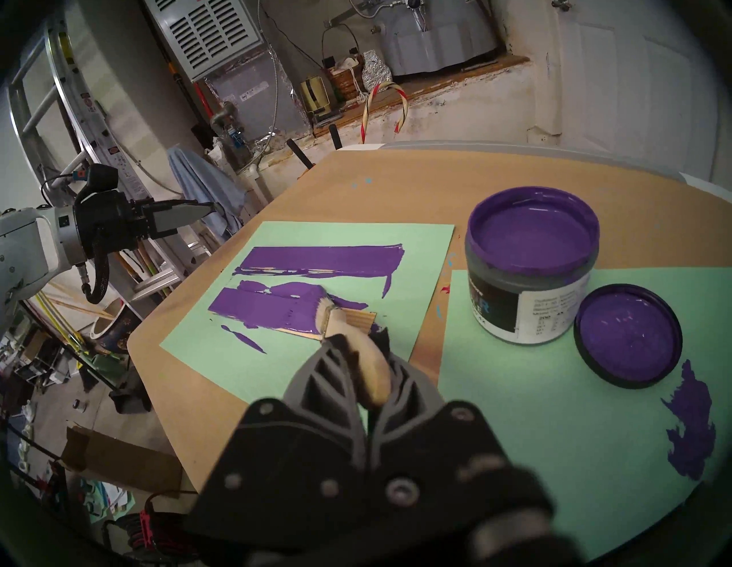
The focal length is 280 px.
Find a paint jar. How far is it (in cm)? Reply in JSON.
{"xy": [532, 239], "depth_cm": 15.0}
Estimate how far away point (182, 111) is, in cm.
133.5
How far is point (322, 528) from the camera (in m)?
0.042
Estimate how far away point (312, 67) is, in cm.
158.6
